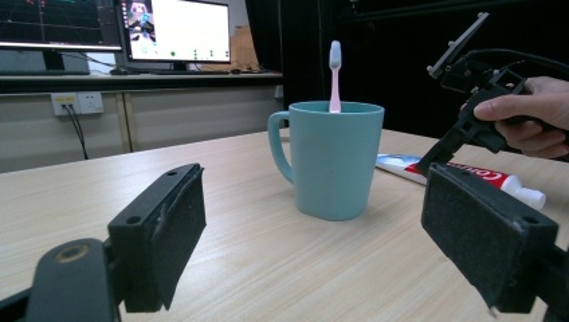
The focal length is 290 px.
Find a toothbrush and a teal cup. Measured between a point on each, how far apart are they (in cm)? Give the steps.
Toothbrush: pixel (334, 55), depth ≈ 31.6 cm
Teal cup: pixel (334, 137), depth ≈ 23.8 cm
Difference across the image ≈ 9.6 cm
Depth difference = 31.6 - 23.8 = 7.8 cm
Straight-line distance = √(difference across the image² + depth difference²) = √(9.6² + 7.8²) = 12.4 cm
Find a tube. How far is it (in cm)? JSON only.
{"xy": [397, 164], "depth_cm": 38.5}
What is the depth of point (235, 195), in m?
0.32
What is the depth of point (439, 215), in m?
0.09
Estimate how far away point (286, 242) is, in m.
0.24
